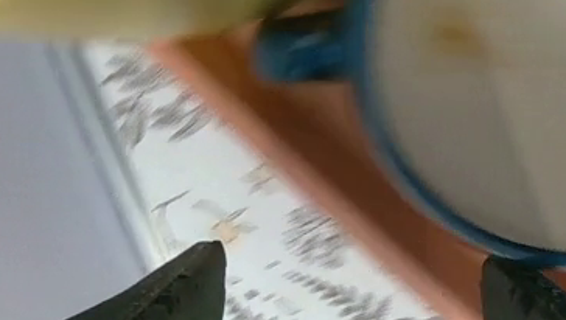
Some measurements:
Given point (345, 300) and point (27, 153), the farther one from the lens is point (27, 153).
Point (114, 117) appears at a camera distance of 234 mm.
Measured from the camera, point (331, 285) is 221 mm away.
